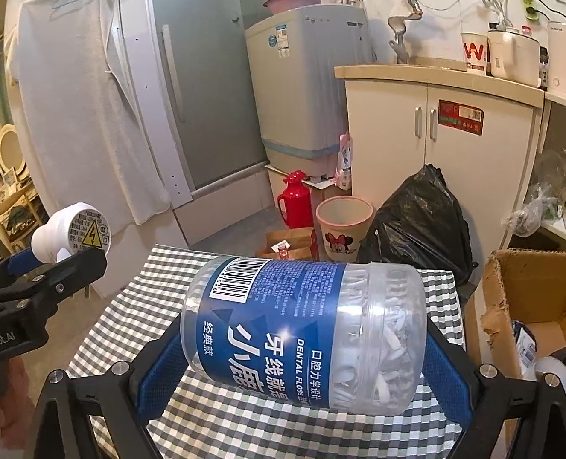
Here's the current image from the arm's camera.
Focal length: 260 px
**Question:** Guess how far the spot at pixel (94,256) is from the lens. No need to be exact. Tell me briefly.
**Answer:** The distance from the camera to the spot at pixel (94,256) is 12 centimetres.

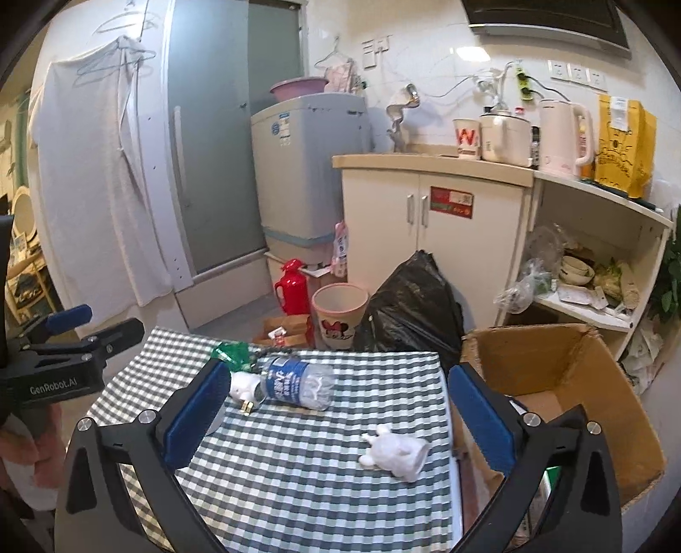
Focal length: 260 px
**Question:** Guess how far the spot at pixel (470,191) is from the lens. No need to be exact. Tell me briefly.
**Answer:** The distance from the camera to the spot at pixel (470,191) is 65 centimetres.

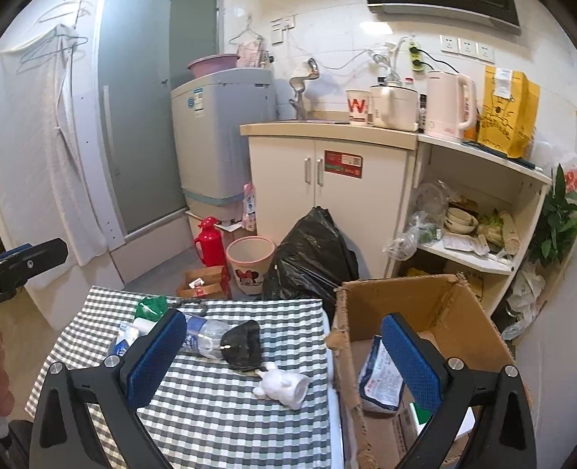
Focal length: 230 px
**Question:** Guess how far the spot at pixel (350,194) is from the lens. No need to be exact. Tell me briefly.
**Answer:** The distance from the camera to the spot at pixel (350,194) is 80 centimetres.

